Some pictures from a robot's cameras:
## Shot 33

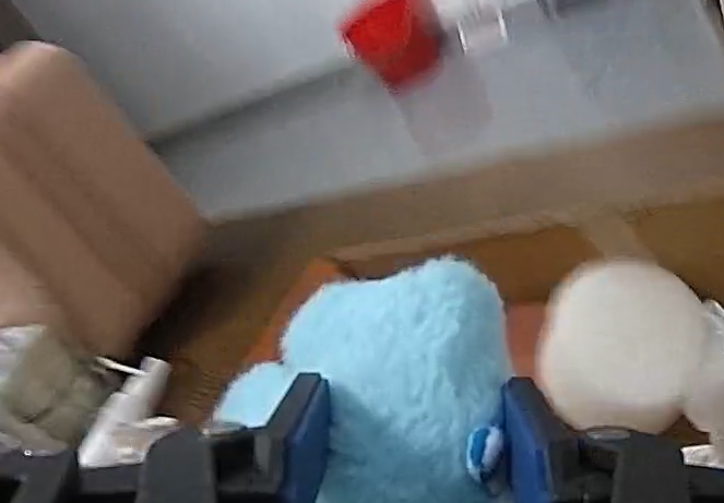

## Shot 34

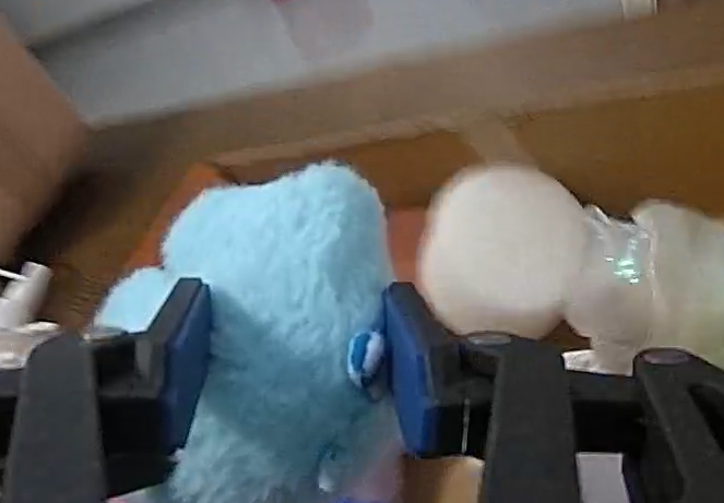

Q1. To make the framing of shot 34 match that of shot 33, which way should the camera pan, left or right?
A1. left

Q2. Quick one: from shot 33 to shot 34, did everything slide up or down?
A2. up

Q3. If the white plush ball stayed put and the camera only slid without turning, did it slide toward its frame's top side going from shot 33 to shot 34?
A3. no

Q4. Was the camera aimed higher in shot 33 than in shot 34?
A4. yes

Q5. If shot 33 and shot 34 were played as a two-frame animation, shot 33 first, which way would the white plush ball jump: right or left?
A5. left

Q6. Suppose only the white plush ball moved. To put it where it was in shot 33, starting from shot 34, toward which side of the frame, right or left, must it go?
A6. right

